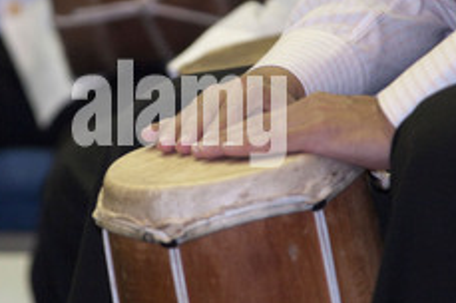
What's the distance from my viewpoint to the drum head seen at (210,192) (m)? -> 1.339
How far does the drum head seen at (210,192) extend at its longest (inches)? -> 8.3
